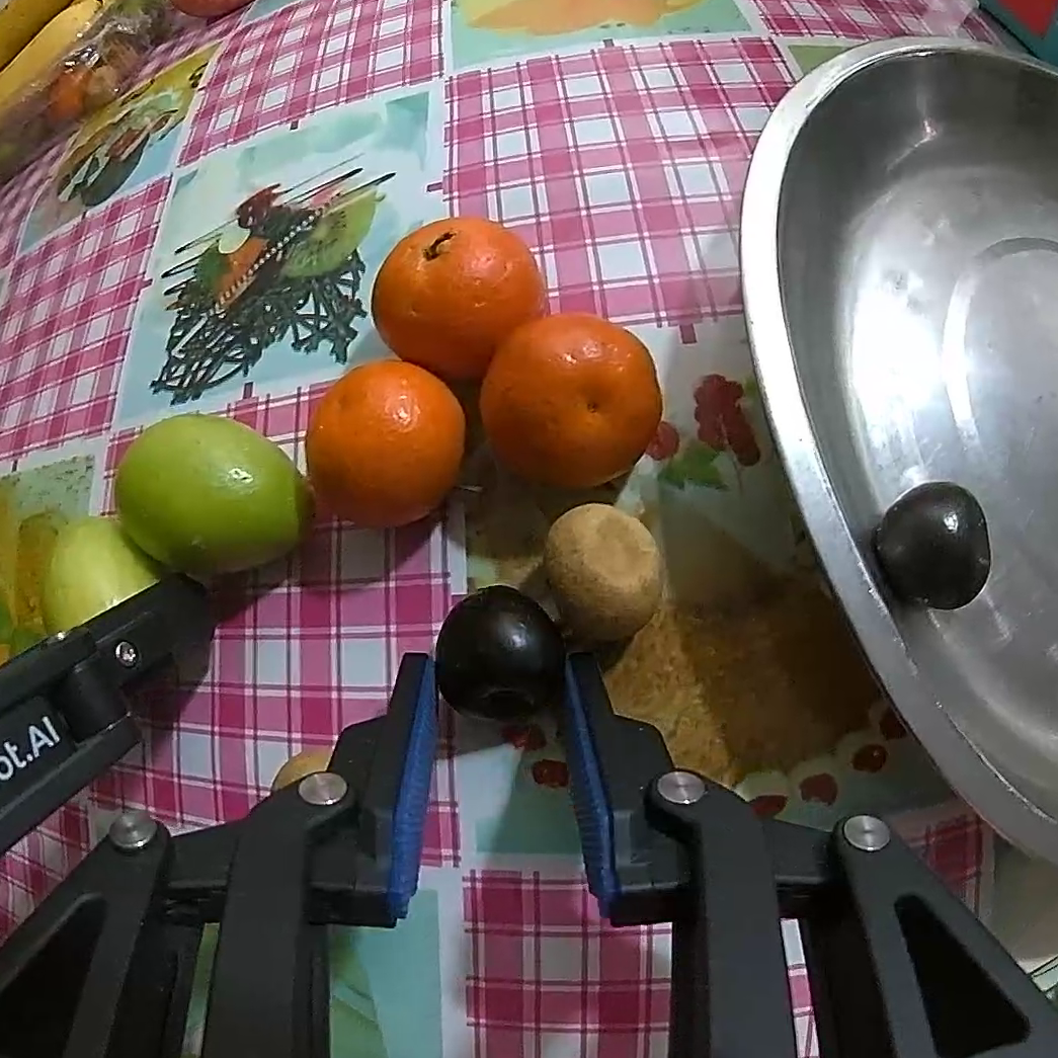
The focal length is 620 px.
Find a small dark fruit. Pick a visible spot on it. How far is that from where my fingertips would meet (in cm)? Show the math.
Where the fingertips would meet: pixel (497, 684), depth ≈ 12.9 cm
Small dark fruit: pixel (499, 648), depth ≈ 11.5 cm
Ahead = object depth - fingertip depth = 11.5 - 12.9 = -1.4 cm
Right of the fingertips ≈ 0.0 cm
Down from the fingertips ≈ -1.1 cm
Straight-line distance = √(ahead² + right² + down²) = √((-1.4)² + 0.0² + (-1.1)²) = 1.8 cm
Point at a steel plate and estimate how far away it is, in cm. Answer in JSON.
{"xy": [817, 423], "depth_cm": 10.5}
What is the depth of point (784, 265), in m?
0.111
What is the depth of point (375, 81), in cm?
19.8
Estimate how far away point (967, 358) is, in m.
0.123
